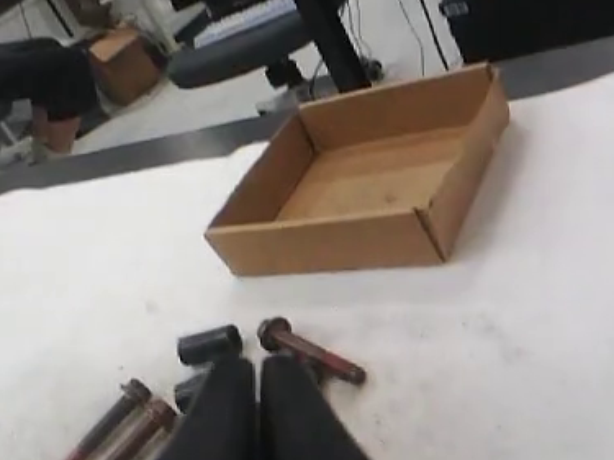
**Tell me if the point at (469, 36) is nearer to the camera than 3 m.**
Yes.

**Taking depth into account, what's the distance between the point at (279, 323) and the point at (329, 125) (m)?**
0.205 m.

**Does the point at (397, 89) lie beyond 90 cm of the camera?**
No.

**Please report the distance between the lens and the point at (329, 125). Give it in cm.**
59.8 cm.

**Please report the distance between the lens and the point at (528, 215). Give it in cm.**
44.8 cm.

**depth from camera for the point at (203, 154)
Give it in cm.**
72.0 cm.

